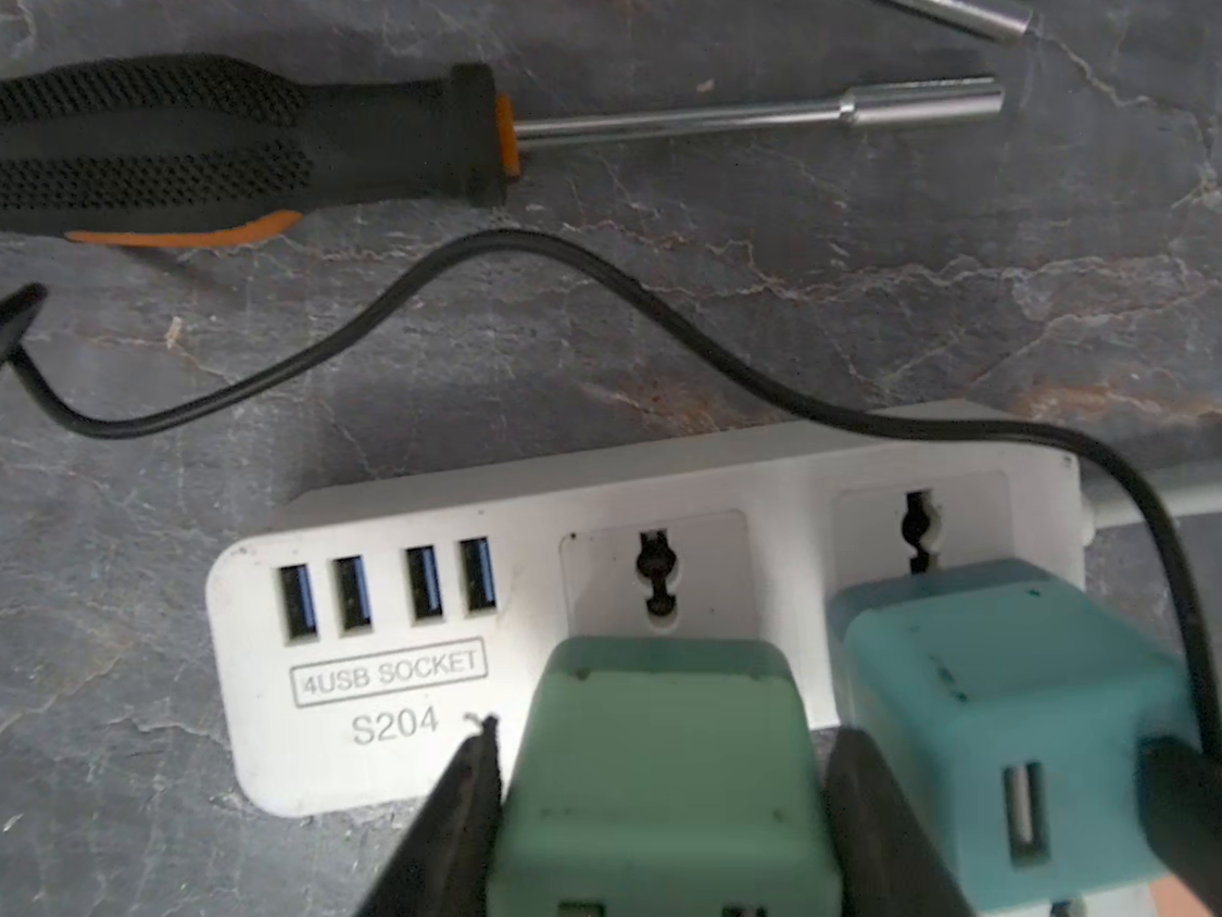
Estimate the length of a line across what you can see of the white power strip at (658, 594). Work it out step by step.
Physical span ≈ 15.8 cm
Opposite edges: (219, 668), (1084, 524)
Apparent span = √((1084 - 219)² + (668 - 524)²) = 877 px
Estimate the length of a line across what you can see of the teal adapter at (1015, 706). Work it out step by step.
Physical span ≈ 5.1 cm
Opposite edges: (988, 564), (1052, 899)
Apparent span = √((1052 - 988)² + (899 - 564)²) = 341 px
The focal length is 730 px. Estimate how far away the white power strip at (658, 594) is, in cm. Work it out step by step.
Distance = focal length × physical span / apparent span = 730 × 15.8 / 877 = 13.2 cm
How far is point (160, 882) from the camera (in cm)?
15.7
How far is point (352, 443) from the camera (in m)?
0.15
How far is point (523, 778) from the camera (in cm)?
8.6
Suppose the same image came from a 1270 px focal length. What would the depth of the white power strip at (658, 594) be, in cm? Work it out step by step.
Distance = focal length × physical span / apparent span = 1270 × 15.8 / 877 = 22.9 cm
